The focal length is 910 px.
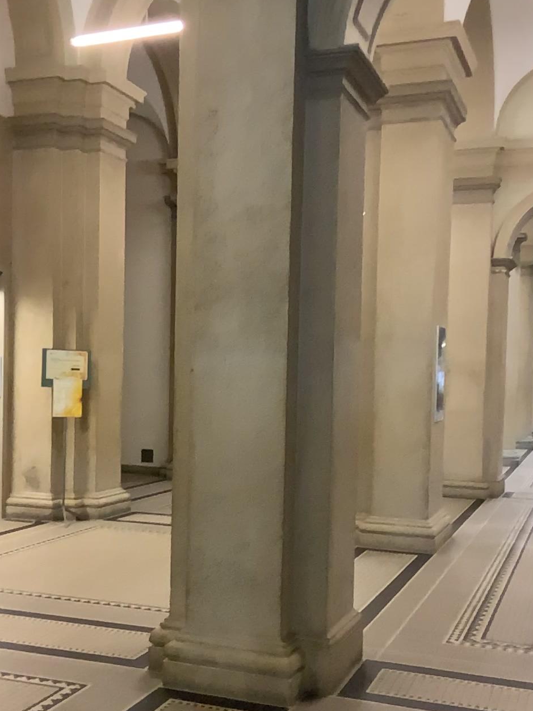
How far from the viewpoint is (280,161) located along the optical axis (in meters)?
4.49

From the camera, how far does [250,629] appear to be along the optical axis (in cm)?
448

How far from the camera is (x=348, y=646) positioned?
4.70 metres

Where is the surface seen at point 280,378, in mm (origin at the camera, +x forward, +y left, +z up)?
(4458, -65, -114)

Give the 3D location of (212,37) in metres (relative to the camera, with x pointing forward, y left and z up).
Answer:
(4.65, 0.28, 1.60)

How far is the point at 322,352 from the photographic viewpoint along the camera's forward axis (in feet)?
14.9

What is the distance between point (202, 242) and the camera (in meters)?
4.63

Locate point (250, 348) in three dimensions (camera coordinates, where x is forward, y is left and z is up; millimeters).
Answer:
(4515, 82, 32)

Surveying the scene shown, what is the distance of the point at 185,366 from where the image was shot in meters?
4.70

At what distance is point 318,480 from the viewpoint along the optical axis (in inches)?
179

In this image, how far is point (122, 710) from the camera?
4.12m

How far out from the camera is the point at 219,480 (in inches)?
180
